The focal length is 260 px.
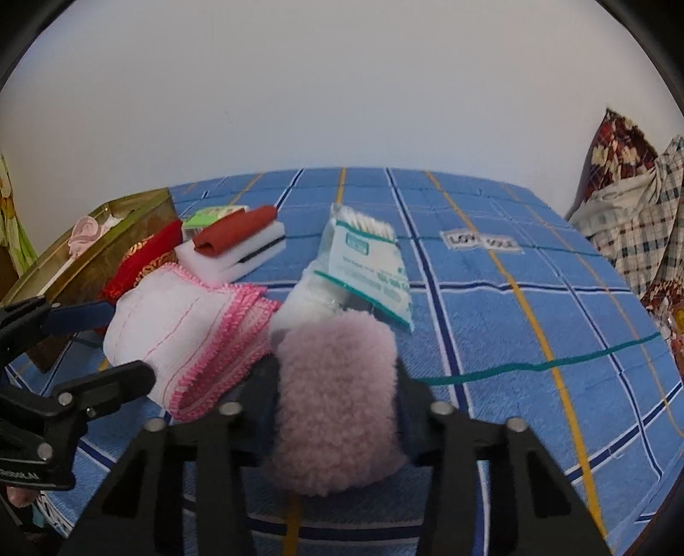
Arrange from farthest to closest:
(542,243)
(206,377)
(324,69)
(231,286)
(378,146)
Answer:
1. (378,146)
2. (324,69)
3. (542,243)
4. (231,286)
5. (206,377)

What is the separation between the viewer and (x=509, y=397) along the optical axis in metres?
0.120

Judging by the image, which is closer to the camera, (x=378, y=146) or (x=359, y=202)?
(x=359, y=202)

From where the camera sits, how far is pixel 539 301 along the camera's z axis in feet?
0.593

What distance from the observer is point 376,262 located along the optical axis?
17.0cm

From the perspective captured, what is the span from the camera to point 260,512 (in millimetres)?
85

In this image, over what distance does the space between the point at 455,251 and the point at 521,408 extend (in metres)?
0.166

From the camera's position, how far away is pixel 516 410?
113mm

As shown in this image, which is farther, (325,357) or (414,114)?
(414,114)

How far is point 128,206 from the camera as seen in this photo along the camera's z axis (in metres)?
0.320

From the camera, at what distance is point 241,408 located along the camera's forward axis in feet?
0.236

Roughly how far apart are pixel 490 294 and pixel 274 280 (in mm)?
179

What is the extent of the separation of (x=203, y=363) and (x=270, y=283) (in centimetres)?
9.4

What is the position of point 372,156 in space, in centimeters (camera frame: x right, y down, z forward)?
(6.9, -26.3, 45.7)

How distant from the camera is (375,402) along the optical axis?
8.5cm

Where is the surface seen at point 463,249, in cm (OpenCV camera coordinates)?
(12.8, -4.4, 24.2)

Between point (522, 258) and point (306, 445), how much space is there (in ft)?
0.908
